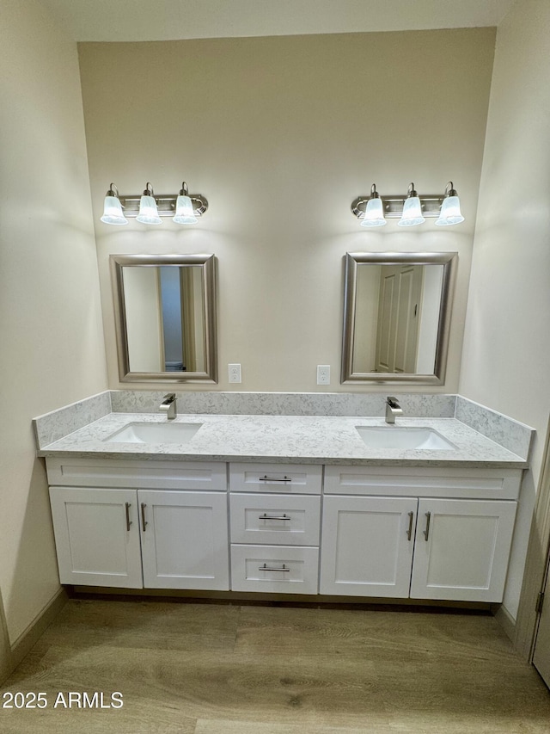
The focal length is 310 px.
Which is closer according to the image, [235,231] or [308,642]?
[308,642]

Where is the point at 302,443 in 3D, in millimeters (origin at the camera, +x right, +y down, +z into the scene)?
(131, 370, 1485)

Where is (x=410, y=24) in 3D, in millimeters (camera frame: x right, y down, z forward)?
(660, -1667, 1497)

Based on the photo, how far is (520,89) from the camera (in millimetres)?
1365

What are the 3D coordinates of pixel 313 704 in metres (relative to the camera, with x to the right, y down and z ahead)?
(0.14, 1.28, 1.16)

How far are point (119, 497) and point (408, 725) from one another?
4.70 feet

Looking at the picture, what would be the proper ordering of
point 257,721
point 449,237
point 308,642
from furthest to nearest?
point 449,237, point 308,642, point 257,721

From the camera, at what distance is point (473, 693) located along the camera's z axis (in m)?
1.21

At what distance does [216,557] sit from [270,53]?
2537mm

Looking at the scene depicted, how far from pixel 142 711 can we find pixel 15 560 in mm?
767

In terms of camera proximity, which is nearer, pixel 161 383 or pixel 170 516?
pixel 170 516

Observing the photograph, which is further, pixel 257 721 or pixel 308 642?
pixel 308 642

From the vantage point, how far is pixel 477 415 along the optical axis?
164 cm

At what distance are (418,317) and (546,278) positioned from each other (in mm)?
592

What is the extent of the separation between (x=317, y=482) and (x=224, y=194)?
5.22ft

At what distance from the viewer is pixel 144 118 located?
1653 mm

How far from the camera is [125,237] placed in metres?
1.77

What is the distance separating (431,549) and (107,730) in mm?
1429

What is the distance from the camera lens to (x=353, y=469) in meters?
1.38

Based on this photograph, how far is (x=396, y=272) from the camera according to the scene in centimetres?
174

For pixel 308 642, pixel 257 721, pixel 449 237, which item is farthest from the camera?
pixel 449 237

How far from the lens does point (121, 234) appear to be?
5.81ft

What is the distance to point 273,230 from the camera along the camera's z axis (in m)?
1.73
